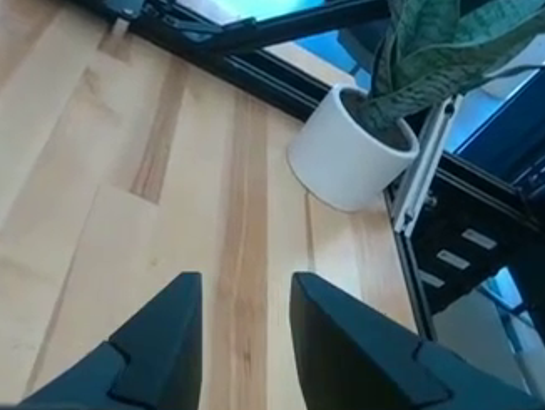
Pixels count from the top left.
### If the camera rolled a full turn around its lens axis, which side of the image would the green plant be on, left or right?
Right

### Gust hitting the green plant on its centre-facing side: would it move right or left in the photo?
Right

